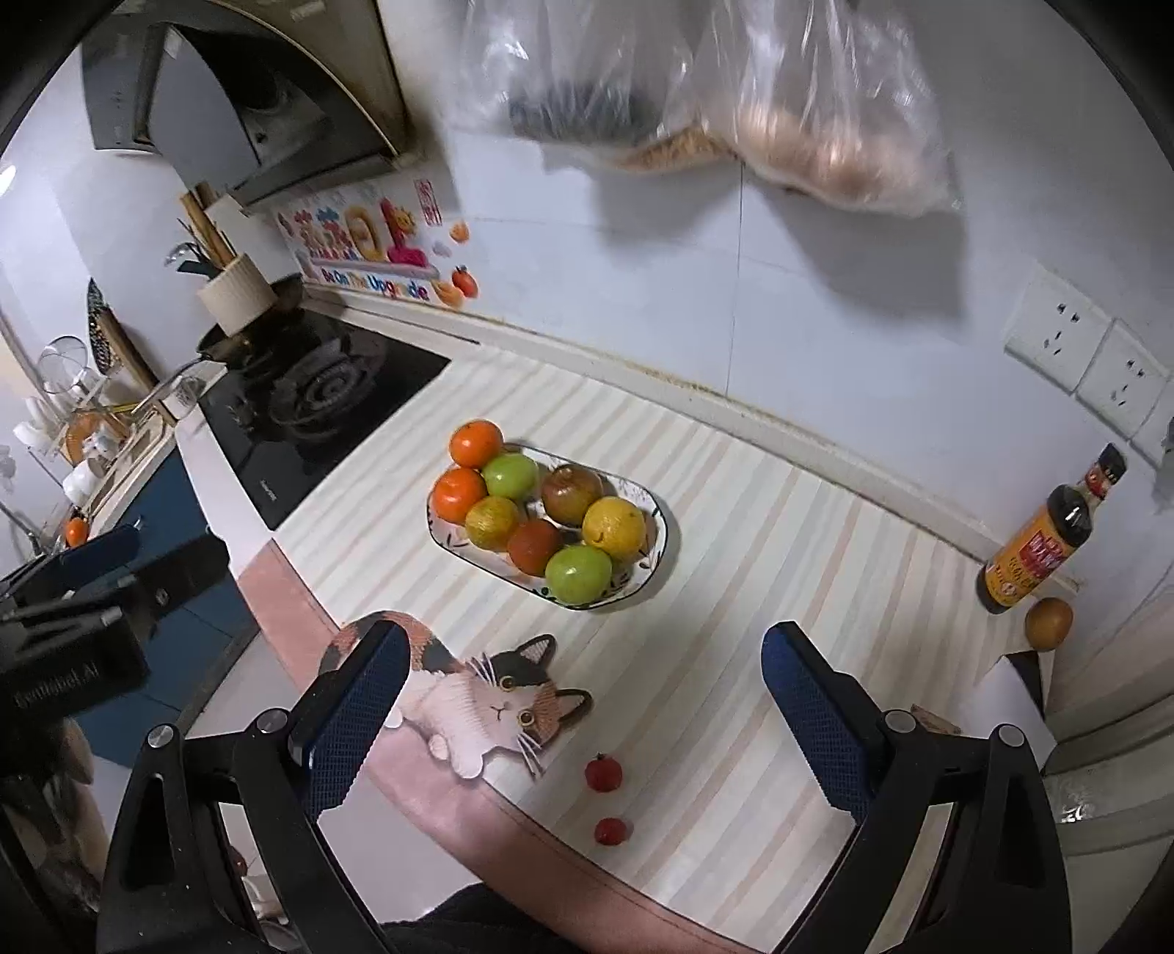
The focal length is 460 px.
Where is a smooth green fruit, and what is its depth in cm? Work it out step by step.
Position in the image: (577, 571)
Edges: (548, 584), (611, 563)
Apparent span = √((611 − 548)² + (584 − 563)²) = 66 px
Real span ≈ 6.0 cm
Distance = focal length × real span / apparent span = 460 × 6.0 / 66 = 41.8 cm
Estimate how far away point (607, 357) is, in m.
0.596
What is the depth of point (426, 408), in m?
0.651
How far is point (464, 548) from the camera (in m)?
0.476
